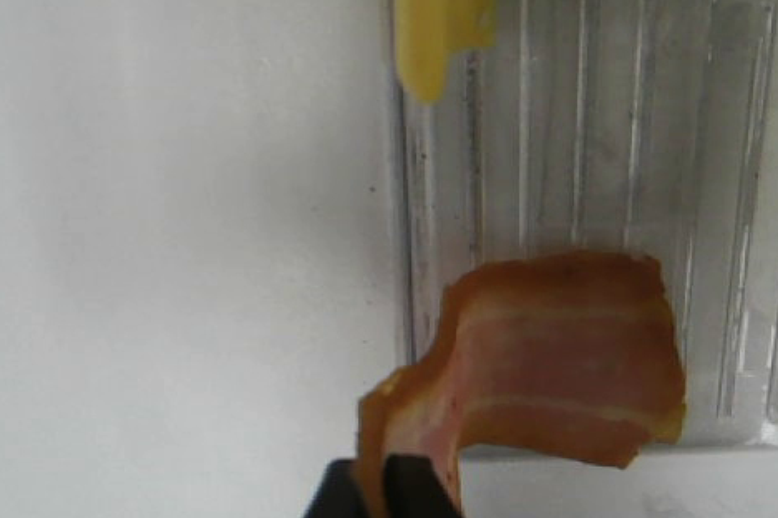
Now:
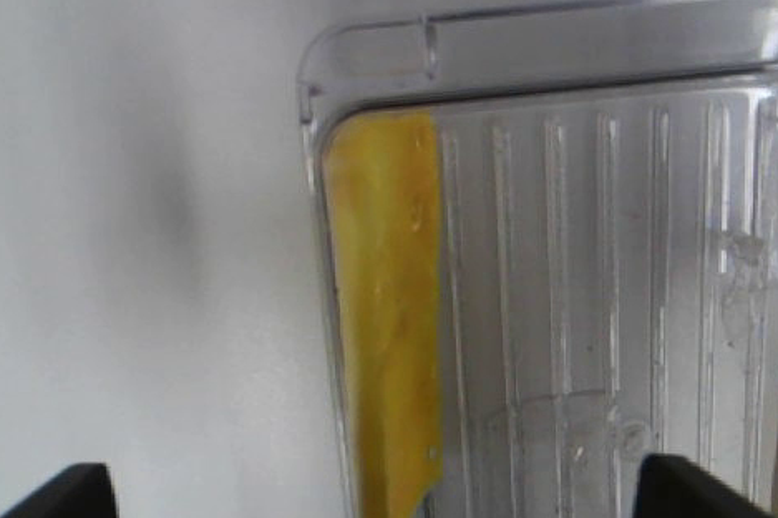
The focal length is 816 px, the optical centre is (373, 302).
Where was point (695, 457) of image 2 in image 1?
out of view
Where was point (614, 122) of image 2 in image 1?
out of view
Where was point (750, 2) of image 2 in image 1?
out of view
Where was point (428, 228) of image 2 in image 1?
out of view
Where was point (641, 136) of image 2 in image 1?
out of view
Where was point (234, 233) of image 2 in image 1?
out of view
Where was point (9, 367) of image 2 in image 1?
out of view
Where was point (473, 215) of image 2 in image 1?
out of view
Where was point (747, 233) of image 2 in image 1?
out of view
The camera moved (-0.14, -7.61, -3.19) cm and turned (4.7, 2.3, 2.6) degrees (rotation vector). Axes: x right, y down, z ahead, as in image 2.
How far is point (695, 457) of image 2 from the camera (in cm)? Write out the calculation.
Match in image 1: out of view, so can't triangulate
Depth ≈ 19.8 cm
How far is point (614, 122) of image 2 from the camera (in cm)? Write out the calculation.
Match in image 1: out of view, so can't triangulate
Depth ≈ 17.5 cm
